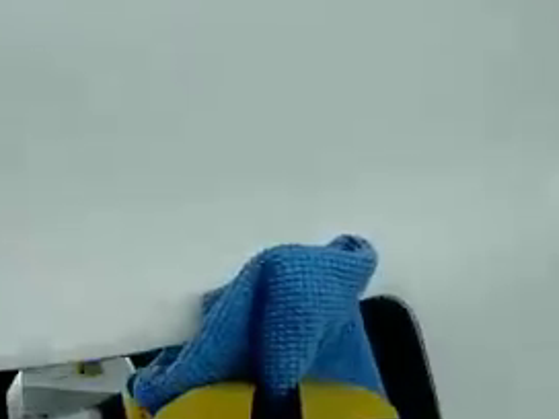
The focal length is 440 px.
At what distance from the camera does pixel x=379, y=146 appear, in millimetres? 197 millimetres.
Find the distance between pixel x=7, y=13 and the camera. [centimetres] 14.2 centimetres.
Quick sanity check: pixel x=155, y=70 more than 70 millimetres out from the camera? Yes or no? Yes.
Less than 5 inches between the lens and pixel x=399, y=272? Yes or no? No.
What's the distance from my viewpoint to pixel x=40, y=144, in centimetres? 13.3 centimetres.
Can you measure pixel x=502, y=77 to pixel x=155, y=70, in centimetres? 24.6 centimetres.
